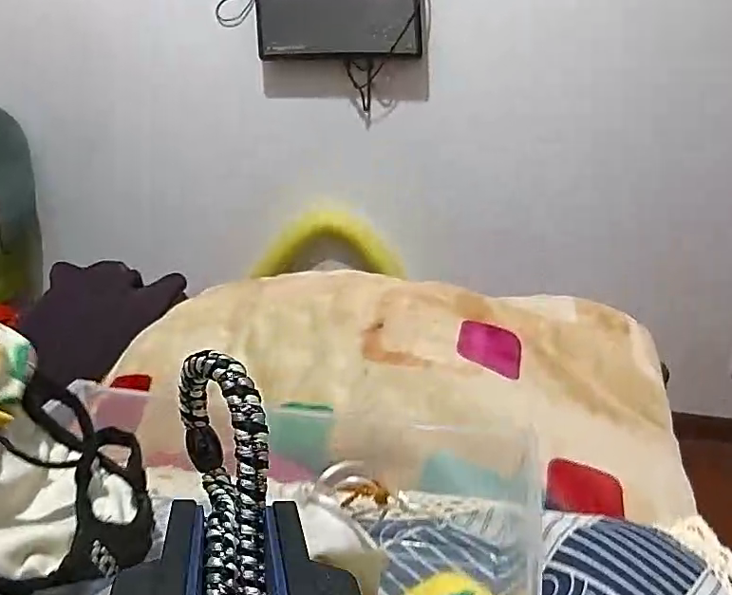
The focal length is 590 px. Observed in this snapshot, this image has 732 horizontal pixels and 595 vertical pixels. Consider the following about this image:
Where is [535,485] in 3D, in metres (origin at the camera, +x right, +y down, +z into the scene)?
(0.073, 0.074, 0.227)

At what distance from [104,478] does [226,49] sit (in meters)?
1.409

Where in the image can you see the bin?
[518, 498]

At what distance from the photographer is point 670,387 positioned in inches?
62.37

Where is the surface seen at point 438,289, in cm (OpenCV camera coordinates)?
(10.3, -1.2, 83.3)

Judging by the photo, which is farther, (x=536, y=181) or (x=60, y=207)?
(x=60, y=207)

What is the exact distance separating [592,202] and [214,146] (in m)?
1.007

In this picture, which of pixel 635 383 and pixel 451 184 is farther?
pixel 451 184

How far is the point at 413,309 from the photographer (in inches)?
30.78

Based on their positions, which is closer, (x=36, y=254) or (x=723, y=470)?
(x=723, y=470)

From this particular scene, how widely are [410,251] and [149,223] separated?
743 mm

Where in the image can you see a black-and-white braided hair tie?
(230, 473)

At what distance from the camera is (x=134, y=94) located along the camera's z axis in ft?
4.859

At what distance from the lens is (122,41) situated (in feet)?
4.691

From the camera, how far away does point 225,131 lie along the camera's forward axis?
149.9cm

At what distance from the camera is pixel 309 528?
0.691 feet

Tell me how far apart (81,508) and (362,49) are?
1.302m

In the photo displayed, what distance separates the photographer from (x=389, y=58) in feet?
4.482

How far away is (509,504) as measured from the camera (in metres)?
0.277
